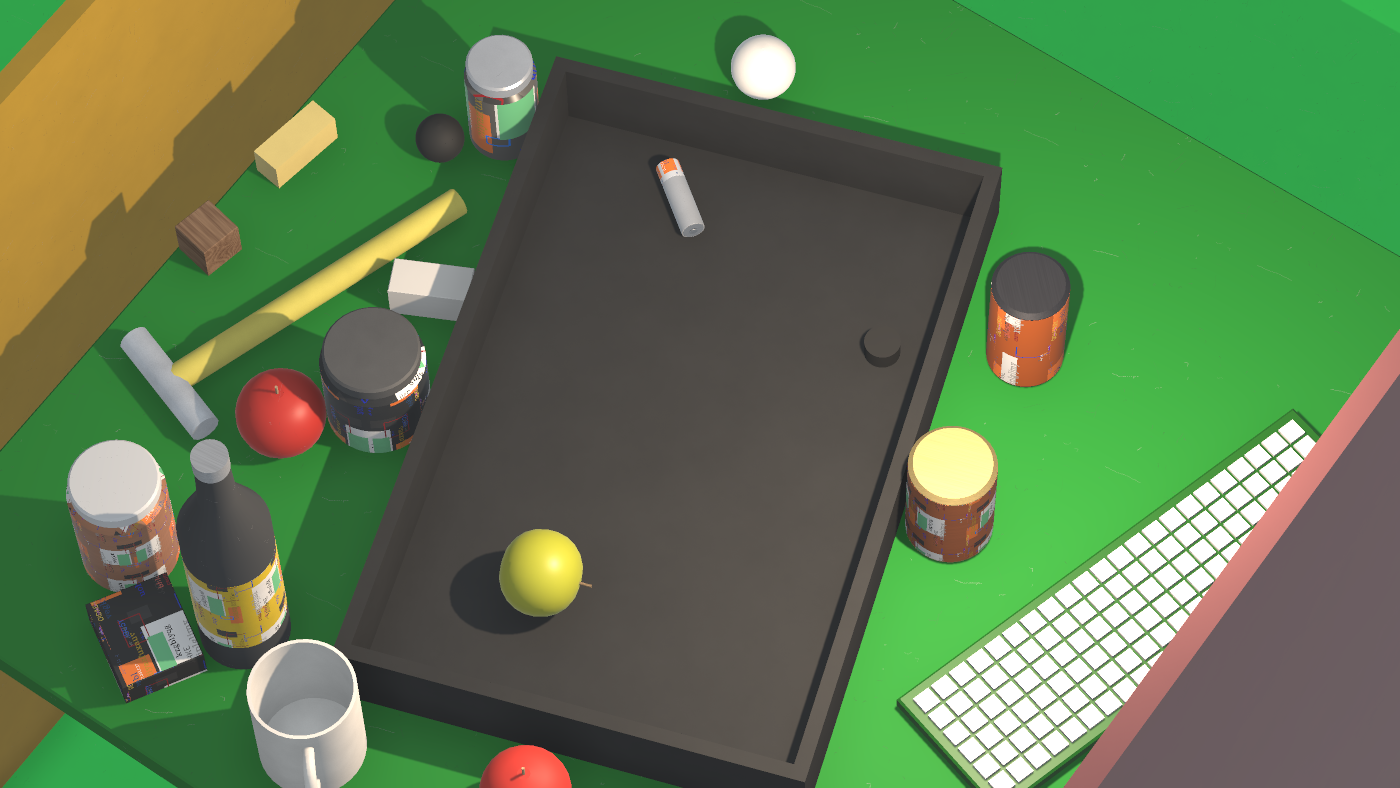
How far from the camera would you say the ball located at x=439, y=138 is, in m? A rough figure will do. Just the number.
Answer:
4.3
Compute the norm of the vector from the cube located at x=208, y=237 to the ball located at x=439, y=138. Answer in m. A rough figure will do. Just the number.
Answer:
0.2
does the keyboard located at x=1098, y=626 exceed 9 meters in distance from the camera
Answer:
no
